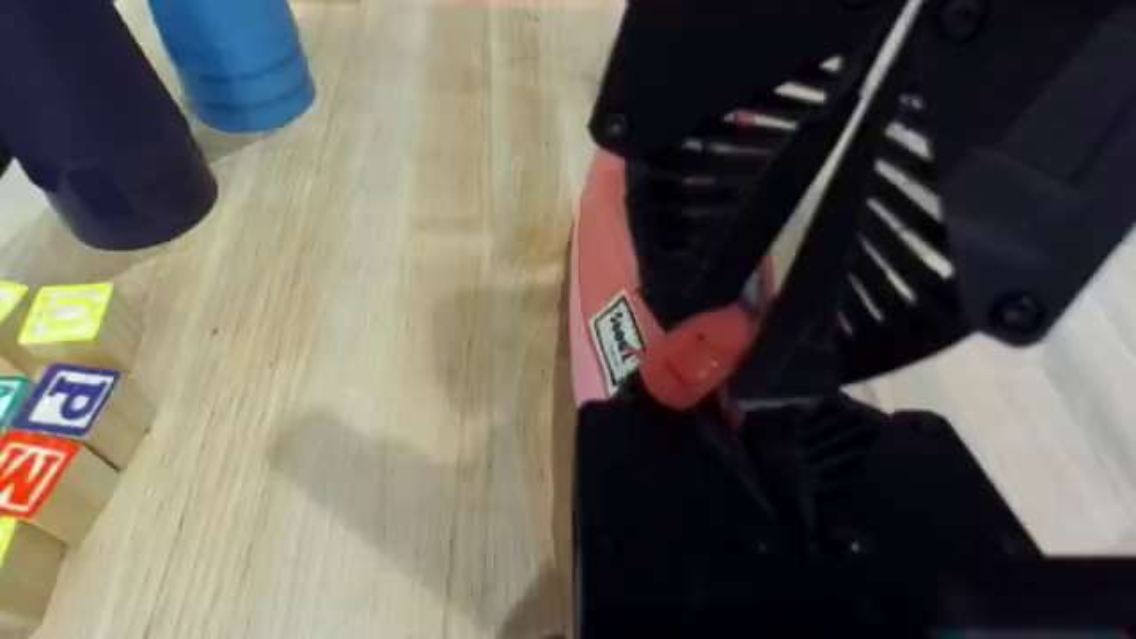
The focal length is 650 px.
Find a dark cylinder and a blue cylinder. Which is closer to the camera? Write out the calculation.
Dark cylinder: at (96, 135), depth ~ 29.1 cm
Blue cylinder: at (231, 38), depth ~ 35.1 cm
Depths: 29.1 < 35.1
Closer: dark cylinder
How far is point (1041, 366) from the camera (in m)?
0.325
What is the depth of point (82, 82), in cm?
27.8
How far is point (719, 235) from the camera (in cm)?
16.8
